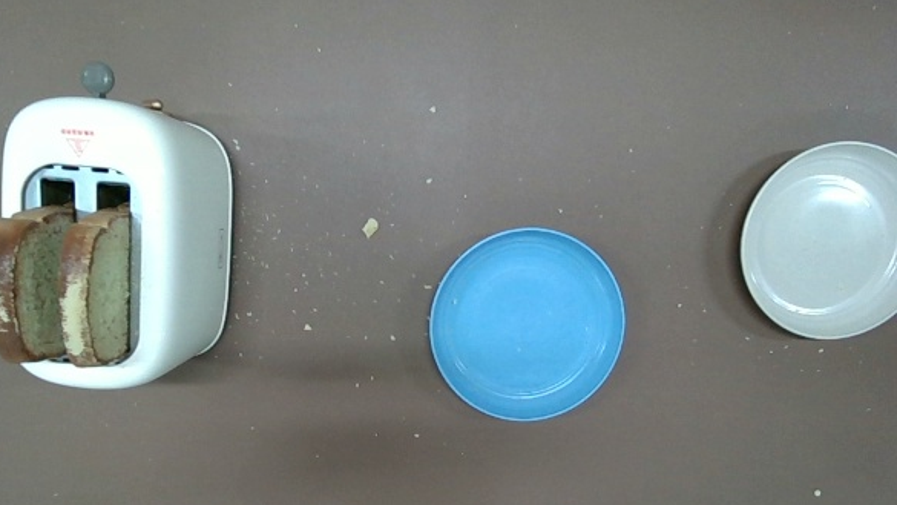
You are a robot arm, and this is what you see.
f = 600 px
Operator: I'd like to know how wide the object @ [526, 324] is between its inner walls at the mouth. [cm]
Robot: 18.6 cm.
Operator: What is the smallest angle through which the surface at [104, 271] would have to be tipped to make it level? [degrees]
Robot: 84°.
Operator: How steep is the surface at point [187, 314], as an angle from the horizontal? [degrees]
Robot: 88°.
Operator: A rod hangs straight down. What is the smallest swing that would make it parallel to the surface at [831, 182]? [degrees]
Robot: 88°.
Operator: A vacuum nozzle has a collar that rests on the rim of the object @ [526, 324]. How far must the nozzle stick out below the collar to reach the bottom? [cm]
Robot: 1.5 cm.
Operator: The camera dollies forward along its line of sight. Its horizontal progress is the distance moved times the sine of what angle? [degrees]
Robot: 6°.
